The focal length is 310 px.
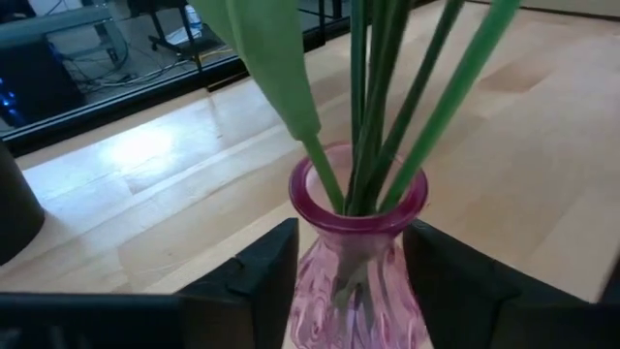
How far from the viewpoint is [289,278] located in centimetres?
8.8

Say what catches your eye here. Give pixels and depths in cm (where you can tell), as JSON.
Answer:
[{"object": "pink glass vase", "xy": [357, 254]}, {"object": "flowers", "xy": [372, 108], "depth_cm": 7.8}]

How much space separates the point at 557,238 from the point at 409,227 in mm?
161

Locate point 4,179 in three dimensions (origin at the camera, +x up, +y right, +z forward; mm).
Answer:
(-1, -207, 209)

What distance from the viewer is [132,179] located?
27.6cm

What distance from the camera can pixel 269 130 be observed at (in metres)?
0.317

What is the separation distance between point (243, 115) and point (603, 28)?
1.725ft

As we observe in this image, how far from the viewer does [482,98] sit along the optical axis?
0.332m

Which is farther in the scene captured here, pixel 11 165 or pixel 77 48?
pixel 77 48

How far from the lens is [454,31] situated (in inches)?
19.42

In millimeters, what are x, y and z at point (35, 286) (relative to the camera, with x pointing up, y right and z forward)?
(-71, -180, 201)

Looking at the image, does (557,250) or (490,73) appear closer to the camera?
(557,250)

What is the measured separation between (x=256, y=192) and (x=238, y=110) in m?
0.142

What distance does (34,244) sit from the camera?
0.228m

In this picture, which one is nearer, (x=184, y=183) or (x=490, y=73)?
(x=184, y=183)

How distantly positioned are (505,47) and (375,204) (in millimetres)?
462

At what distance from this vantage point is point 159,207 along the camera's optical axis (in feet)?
0.808

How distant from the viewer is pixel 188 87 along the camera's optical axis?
1.296 feet
